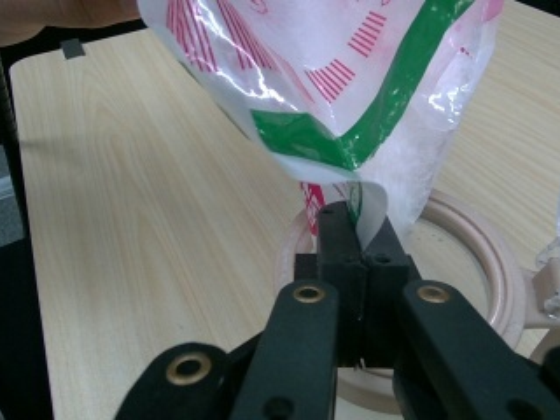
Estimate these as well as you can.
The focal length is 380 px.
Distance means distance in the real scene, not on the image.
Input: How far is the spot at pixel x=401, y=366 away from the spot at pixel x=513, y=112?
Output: ~32.6 cm.
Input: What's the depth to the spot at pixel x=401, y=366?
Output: ~7.4 cm.
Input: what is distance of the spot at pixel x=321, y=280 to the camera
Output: ~7.6 cm.
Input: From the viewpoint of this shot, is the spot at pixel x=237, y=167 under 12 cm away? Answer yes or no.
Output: No.
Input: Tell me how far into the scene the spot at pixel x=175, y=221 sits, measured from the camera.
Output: ~26.6 cm.
